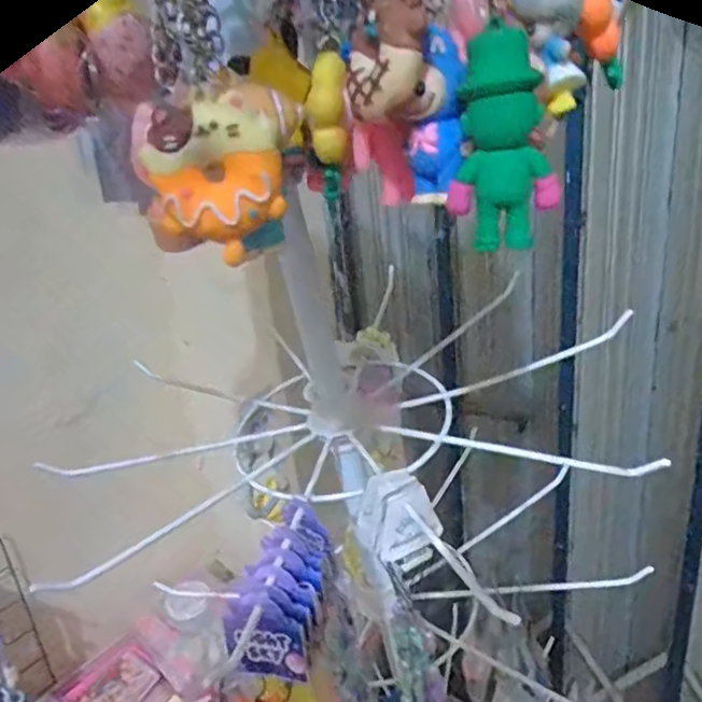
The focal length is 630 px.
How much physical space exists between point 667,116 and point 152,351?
706mm

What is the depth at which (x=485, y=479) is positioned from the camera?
36.87 inches

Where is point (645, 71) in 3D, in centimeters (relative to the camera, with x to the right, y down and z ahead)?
(31.2, -29.6, 67.2)

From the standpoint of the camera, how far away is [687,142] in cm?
69.3

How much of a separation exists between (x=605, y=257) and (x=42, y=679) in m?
0.936

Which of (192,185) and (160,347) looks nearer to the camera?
(192,185)

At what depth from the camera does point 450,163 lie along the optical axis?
0.201 metres

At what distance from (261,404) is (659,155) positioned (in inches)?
21.68

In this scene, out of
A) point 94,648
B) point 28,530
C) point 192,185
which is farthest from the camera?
point 94,648

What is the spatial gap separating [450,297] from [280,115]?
0.667 m

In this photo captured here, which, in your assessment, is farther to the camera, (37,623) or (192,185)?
(37,623)

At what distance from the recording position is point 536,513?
0.969 m

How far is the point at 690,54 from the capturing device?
668mm

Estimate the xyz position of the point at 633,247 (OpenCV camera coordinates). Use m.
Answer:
(0.332, -0.122, 0.744)

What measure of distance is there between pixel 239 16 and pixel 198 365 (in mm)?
750

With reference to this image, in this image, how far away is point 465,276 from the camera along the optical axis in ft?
2.688

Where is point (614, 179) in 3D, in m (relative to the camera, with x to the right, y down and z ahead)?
(0.294, -0.192, 0.709)

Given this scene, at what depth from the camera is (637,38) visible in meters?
0.657

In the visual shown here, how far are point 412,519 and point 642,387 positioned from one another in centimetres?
58.6

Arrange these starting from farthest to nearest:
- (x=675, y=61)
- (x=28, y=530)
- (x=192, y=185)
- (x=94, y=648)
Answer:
(x=94, y=648) → (x=28, y=530) → (x=675, y=61) → (x=192, y=185)

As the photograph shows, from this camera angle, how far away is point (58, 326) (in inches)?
25.28

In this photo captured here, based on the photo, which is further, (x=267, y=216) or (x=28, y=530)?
(x=28, y=530)

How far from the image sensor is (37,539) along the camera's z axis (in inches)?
32.64
